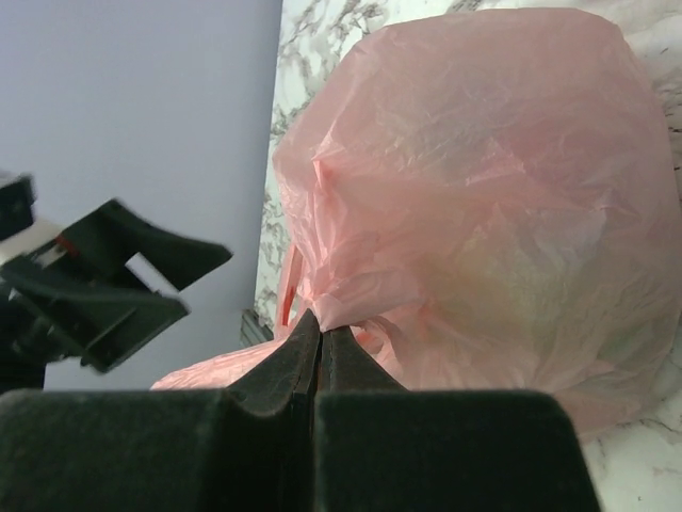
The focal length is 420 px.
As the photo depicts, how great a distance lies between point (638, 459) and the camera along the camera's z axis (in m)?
0.239

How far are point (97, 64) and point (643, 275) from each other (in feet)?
2.556

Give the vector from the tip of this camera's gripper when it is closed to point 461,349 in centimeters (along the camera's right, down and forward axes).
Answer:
(5.3, 1.7, 1.7)

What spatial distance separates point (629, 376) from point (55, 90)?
0.807 metres

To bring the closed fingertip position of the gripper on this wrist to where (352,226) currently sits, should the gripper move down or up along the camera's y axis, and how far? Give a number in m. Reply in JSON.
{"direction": "up", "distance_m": 0.031}

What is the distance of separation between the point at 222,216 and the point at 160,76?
26.4cm

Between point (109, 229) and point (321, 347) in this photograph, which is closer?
point (321, 347)

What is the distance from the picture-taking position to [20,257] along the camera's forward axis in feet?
0.922

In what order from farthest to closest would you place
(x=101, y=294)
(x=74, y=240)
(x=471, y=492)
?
(x=74, y=240)
(x=101, y=294)
(x=471, y=492)

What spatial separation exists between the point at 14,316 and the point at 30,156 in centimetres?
46.4

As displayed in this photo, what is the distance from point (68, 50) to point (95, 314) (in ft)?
1.850

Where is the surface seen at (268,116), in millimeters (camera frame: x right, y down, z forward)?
(-147, -274, 808)

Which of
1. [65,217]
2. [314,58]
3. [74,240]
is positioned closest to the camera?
[74,240]

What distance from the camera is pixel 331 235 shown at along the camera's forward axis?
14.9 cm

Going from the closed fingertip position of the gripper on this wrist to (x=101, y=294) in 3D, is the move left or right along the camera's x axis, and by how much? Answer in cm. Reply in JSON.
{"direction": "left", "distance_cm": 15.8}

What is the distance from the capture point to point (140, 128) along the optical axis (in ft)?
2.341

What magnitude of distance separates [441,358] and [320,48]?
1.808 ft

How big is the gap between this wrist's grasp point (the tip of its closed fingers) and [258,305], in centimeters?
69.1

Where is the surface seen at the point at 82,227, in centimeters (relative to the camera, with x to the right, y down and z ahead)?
(-21.5, -2.5, 34.0)

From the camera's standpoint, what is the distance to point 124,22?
0.664 m

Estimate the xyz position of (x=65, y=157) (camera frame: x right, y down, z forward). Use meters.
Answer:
(-0.454, -0.165, 0.675)

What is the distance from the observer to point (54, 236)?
1.060 feet

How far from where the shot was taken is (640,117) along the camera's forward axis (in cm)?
21.0

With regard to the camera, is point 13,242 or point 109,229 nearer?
point 13,242

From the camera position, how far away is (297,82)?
659 millimetres

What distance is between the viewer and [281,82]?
2.356 feet

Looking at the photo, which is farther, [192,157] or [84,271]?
[192,157]
